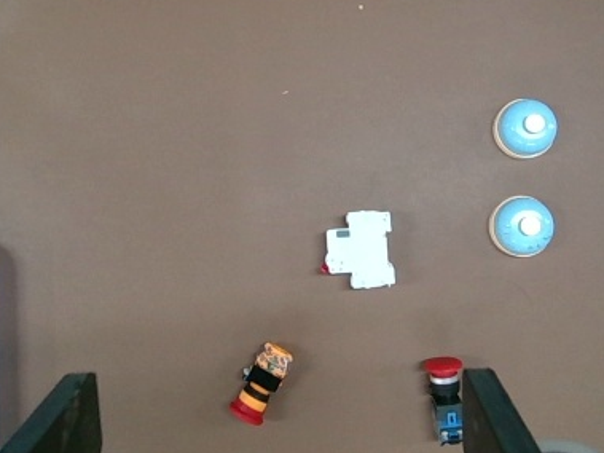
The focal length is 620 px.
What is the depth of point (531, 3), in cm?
68.3
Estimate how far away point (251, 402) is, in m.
0.618
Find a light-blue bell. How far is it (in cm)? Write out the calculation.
Pixel: (525, 123)
Edge pixels: (494, 129), (556, 129)
Size in the image = 556 - 494 = 62 px
Physical size ≈ 6.5 cm
Depth = focal length * physical size / size in the image = 620 * 6.5 / 62 = 65.0 cm
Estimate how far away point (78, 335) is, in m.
0.659
